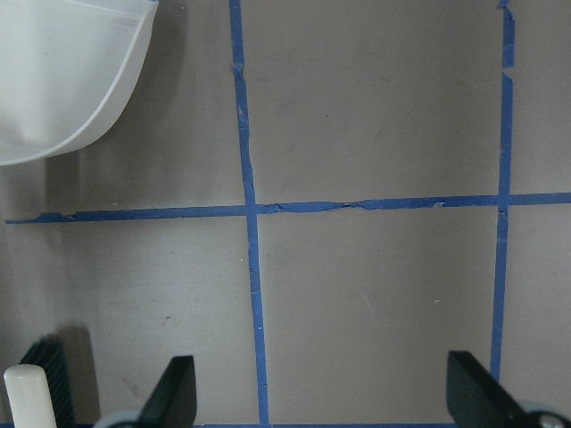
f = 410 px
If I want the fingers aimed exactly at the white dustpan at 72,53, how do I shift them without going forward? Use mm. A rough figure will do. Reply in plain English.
The end effector points straight at the white dustpan at 72,53 after shifting 211 millimetres to the left and 180 millimetres up.
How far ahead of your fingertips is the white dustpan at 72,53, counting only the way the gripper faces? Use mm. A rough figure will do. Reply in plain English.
Projected onto the approach axis, the distance from the fingertips to the white dustpan at 72,53 comes to 242 millimetres.
